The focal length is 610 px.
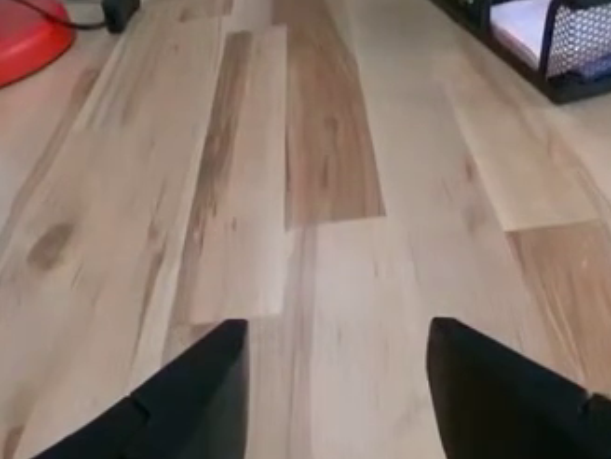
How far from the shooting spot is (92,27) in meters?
0.490

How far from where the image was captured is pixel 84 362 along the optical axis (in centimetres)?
21.7

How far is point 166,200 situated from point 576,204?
0.594 ft

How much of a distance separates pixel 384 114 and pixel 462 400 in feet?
0.811

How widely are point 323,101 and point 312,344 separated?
0.172 metres

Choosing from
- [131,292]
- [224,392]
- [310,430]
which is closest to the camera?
[224,392]

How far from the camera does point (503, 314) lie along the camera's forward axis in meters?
0.209

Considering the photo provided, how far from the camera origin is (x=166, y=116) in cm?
35.5

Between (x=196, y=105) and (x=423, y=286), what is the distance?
198mm

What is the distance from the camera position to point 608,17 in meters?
0.295

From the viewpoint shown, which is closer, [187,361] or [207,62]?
[187,361]

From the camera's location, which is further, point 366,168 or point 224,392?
point 366,168

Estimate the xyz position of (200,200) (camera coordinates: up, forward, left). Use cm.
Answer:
(1.4, 28.5, 5.0)

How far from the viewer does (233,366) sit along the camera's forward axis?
83 millimetres

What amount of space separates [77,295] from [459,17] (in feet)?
0.959

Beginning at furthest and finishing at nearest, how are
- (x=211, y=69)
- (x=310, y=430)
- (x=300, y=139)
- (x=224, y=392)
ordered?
(x=211, y=69), (x=300, y=139), (x=310, y=430), (x=224, y=392)

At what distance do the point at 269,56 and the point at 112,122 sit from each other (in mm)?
110

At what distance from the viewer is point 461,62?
35.4cm

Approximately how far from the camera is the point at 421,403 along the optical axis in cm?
18.6

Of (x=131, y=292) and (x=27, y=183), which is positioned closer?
(x=131, y=292)

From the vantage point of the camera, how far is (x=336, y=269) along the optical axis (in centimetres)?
23.6

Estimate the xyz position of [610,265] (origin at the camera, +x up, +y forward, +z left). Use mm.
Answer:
(-13, 219, -109)

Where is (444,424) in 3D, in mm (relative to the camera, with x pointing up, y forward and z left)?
(-31, 97, -22)
